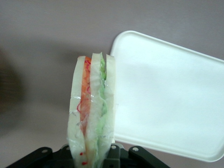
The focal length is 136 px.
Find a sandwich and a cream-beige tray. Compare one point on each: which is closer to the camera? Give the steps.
Sandwich: at (92, 116), depth ≈ 10.8 cm
Cream-beige tray: at (168, 97), depth ≈ 32.9 cm
Compare the depths: 10.8 < 32.9
Answer: sandwich
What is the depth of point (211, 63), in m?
0.30
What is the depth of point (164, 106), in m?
0.34
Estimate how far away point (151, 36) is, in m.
0.29
